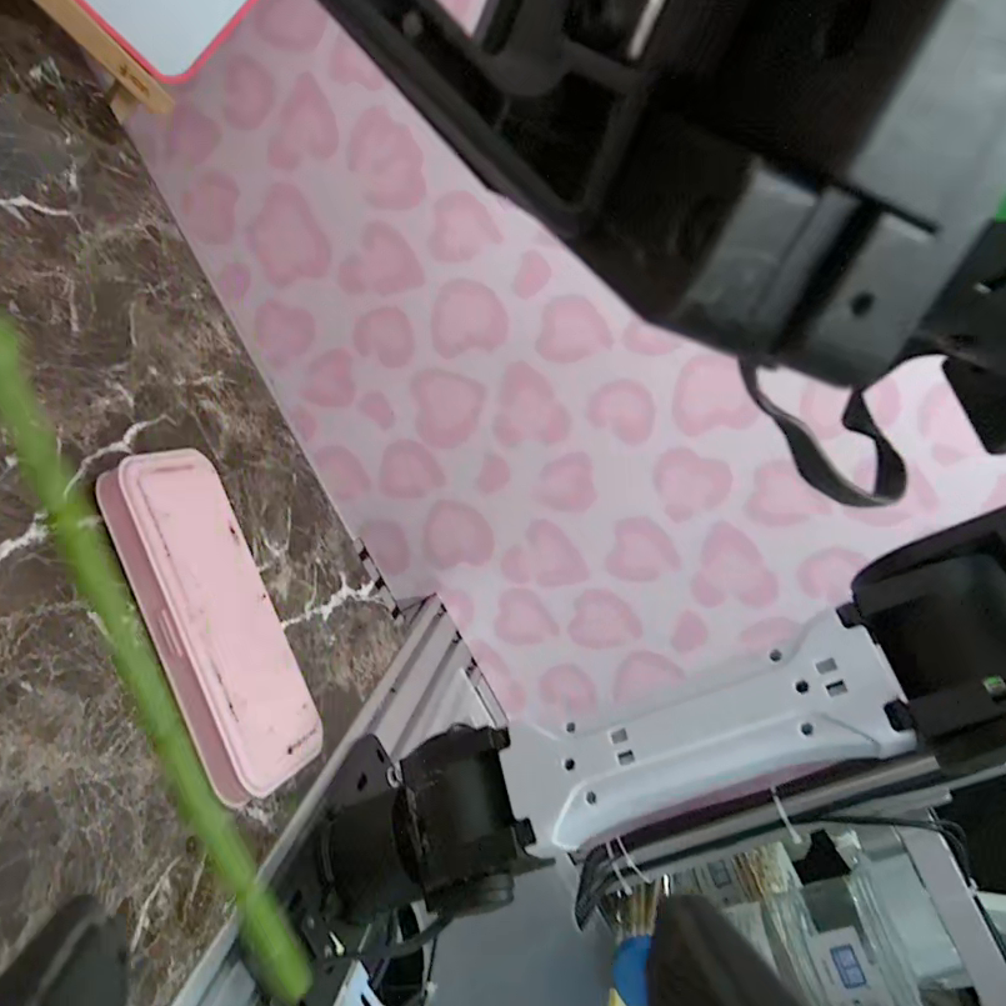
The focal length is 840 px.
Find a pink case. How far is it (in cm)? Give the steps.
Pixel: (186, 560)
Edges: (143, 455), (280, 785)
Size in pixels = √((280 − 143)² + (785 − 455)²) = 357 px
Real size ≈ 20.3 cm
Distance from the camera = focal length × real size ÷ size in pixels = 840 × 20.3 ÷ 357 = 47.8 cm
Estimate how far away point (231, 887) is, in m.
0.47
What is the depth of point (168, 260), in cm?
69.1
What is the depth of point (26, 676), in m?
0.42
